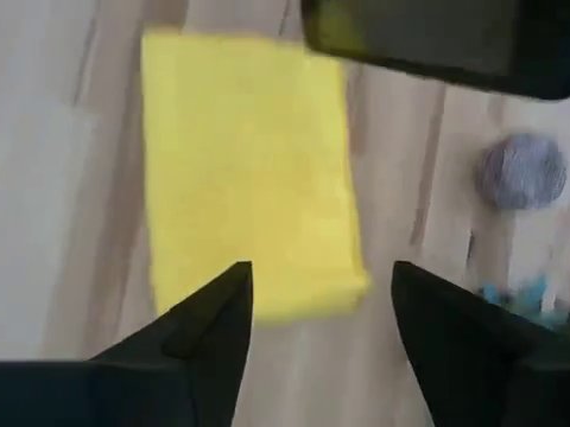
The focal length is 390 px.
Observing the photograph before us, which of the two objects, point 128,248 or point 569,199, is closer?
point 128,248

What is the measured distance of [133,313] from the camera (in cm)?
25.7

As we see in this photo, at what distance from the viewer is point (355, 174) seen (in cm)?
30.3

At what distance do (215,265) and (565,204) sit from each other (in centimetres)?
32.2

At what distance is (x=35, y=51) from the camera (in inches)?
9.97

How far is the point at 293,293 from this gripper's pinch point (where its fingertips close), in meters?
0.17

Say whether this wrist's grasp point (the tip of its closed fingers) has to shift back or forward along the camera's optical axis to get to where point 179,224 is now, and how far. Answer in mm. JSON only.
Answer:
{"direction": "forward", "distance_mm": 150}

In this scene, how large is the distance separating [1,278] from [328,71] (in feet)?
0.87

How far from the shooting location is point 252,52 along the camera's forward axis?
28.2cm

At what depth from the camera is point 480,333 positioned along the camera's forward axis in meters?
0.07

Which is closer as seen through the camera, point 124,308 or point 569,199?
point 124,308

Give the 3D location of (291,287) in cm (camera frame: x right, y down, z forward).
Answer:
(0.5, 5.3, 27.5)

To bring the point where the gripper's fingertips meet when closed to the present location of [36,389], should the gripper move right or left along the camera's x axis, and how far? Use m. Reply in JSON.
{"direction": "left", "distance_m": 0.034}

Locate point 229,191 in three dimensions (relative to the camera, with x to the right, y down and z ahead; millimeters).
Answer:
(-38, -15, 269)

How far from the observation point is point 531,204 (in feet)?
0.97

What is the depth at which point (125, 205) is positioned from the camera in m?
0.26

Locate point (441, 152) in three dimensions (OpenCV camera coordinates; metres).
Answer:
(0.133, -0.052, 0.322)

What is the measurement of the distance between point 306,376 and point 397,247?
0.12m

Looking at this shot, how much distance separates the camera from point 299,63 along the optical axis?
292 mm

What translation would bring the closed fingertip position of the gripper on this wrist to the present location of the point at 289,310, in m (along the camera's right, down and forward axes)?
(-0.009, 0.051, 0.166)

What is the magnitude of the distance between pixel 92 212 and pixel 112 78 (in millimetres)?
93

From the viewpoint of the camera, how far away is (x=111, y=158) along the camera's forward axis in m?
0.26

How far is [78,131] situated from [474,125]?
313mm
